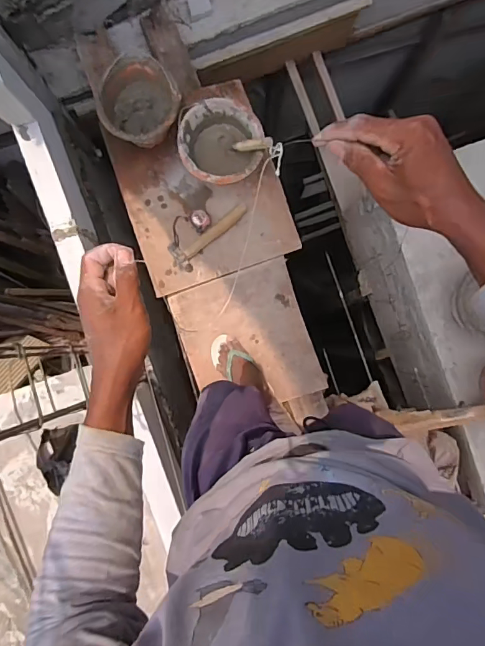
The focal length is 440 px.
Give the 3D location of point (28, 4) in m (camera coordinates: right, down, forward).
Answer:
(-0.657, -0.978, 1.359)

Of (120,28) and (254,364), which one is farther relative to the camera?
(120,28)

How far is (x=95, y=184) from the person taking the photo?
5.998 feet

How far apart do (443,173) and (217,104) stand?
1139 millimetres

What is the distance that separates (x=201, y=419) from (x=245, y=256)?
755 millimetres

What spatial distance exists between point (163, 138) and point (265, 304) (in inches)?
24.77

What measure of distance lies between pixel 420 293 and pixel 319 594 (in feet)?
4.53

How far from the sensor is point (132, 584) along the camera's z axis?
0.42 meters

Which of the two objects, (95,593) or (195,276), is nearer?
(95,593)

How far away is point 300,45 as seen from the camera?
1826 millimetres

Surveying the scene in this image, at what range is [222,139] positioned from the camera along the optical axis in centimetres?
142.3

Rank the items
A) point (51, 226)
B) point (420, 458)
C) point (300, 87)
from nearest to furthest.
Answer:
point (420, 458), point (51, 226), point (300, 87)

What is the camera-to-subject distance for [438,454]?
1.52 metres

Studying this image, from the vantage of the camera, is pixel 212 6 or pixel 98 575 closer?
pixel 98 575

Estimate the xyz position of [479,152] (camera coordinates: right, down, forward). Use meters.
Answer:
(0.829, -0.599, 1.578)

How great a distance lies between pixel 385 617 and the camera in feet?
0.72

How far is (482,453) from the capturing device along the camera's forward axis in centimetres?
143.9

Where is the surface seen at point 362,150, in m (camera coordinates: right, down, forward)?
(0.107, -0.154, 0.399)

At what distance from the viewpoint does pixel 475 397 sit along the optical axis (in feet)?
4.64

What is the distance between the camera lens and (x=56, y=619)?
365mm

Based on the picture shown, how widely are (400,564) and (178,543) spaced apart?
274 millimetres

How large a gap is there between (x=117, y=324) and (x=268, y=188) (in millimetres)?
1139

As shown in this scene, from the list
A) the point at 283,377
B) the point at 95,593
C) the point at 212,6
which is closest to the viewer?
the point at 95,593
